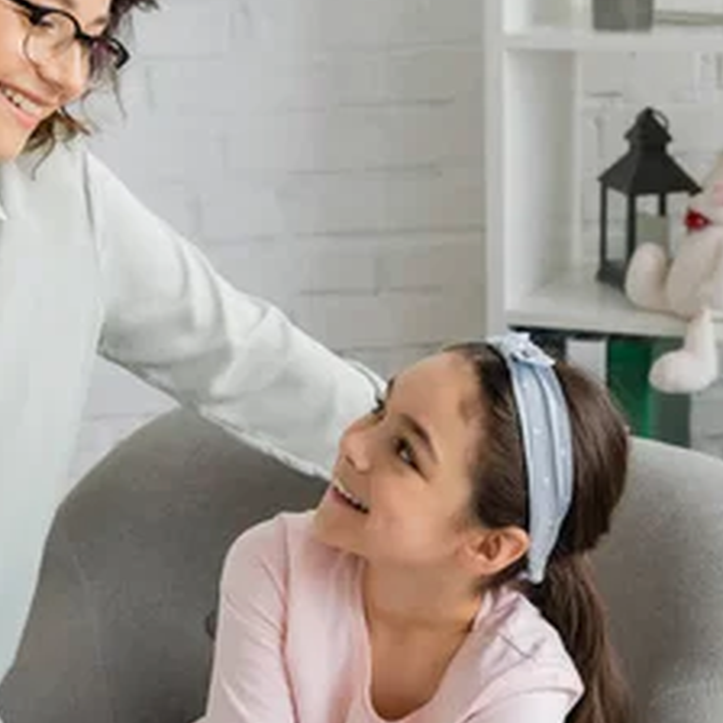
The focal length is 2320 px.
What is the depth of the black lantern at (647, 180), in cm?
258.4
